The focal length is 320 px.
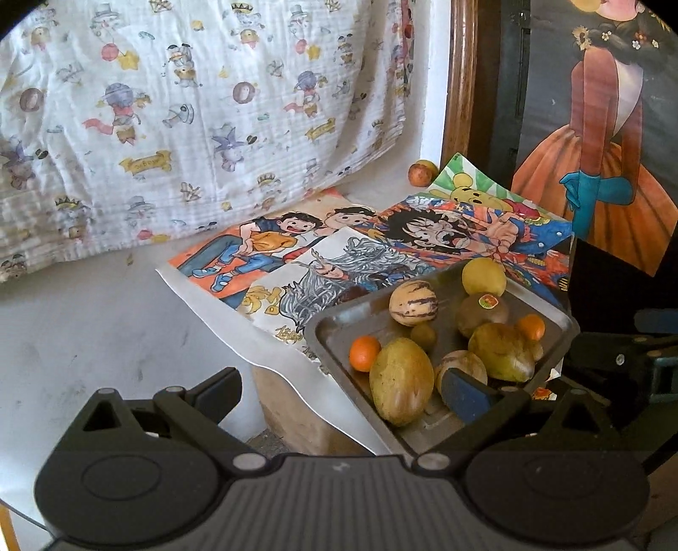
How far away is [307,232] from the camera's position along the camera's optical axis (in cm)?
53.6

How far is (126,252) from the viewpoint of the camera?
1.258 ft

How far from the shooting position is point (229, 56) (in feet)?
1.086

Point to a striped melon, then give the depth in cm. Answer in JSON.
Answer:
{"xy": [413, 303], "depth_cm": 31.7}

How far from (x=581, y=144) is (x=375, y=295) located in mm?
878

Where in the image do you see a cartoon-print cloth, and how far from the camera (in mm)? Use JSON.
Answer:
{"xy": [191, 106], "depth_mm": 337}

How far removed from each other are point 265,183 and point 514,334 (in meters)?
0.425

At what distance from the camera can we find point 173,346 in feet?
1.686

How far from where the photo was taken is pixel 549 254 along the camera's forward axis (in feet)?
1.576

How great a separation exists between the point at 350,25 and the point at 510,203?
57.6cm

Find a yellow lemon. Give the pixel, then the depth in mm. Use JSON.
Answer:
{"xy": [483, 278], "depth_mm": 366}

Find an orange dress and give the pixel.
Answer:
[602, 170]

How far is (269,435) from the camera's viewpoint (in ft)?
2.815

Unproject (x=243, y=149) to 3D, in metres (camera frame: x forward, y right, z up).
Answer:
(0.428, -0.149, 0.222)

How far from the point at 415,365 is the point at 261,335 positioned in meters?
0.164

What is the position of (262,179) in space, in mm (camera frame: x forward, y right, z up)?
(477, -128, 187)

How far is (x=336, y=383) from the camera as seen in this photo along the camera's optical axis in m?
0.270

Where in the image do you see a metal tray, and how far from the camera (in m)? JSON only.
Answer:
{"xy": [335, 335], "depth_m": 0.330}

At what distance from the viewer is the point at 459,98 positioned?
679 millimetres

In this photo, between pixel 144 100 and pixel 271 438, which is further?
pixel 271 438

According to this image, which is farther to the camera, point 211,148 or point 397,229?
point 397,229

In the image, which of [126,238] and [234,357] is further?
[234,357]
